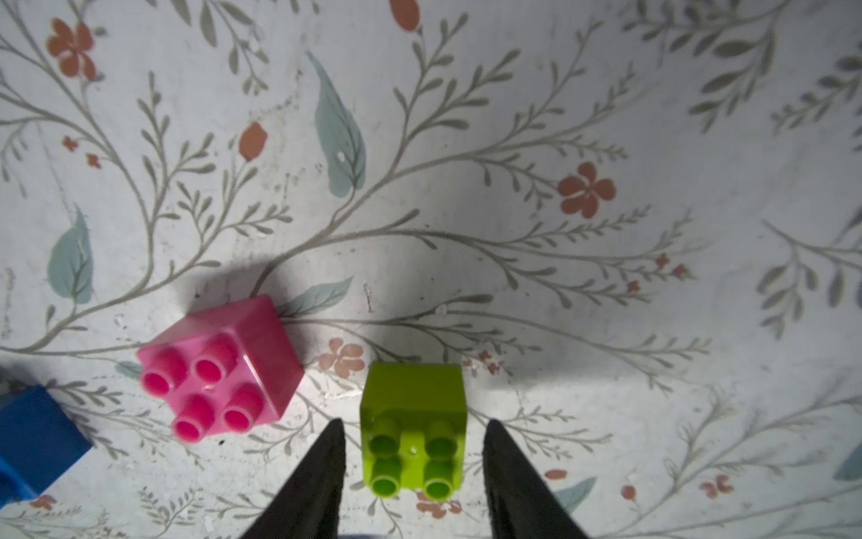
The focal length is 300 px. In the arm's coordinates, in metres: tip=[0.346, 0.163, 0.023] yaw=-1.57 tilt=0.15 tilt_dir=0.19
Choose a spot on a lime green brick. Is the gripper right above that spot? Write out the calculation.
Lime green brick: pixel (413, 401)
Spot straight below the gripper: (420, 436)
Error right in the picture ≈ -0.003 m
Error up in the picture ≈ 0.013 m
Picture right, in the arm's axes = (cos(yaw), sin(yaw)) = (cos(-1.57), sin(-1.57)) = (0.001, -1.000)
Picture up, in the arm's axes = (-sin(yaw), cos(yaw)) = (1.000, 0.001)
Move = error right · picture right + error up · picture up = -0.003 · (0.001, -1.000) + 0.013 · (1.000, 0.001) = (0.013, 0.003) m
New position = tip + move = (0.346, 0.163) + (0.013, 0.003) = (0.359, 0.166) m
Distance to move = √(0.013² + 0.003²) = 0.013 m
Lined up (within 0.02 m)? 0.013 < 0.02, so yes
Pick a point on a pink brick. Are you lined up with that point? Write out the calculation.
Pink brick: pixel (219, 368)
Spot straight below the gripper: (420, 436)
Error right in the picture ≈ -0.053 m
Error up in the picture ≈ 0.028 m
Picture right, in the arm's axes = (cos(yaw), sin(yaw)) = (cos(-1.57), sin(-1.57)) = (0.001, -1.000)
Picture up, in the arm's axes = (-sin(yaw), cos(yaw)) = (1.000, 0.001)
Move = error right · picture right + error up · picture up = -0.053 · (0.001, -1.000) + 0.028 · (1.000, 0.001) = (0.028, 0.053) m
New position = tip + move = (0.346, 0.163) + (0.028, 0.053) = (0.374, 0.216) m
Distance to move = √(0.028² + 0.053²) = 0.060 m
Lined up (within 0.02 m)? 0.060 ≥ 0.02, so no
